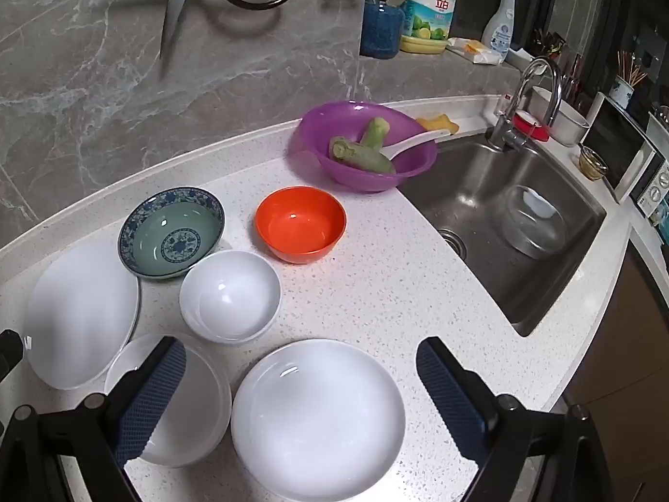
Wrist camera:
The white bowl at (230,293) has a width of 4.6 inches.
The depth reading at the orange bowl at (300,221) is 16.2 inches.
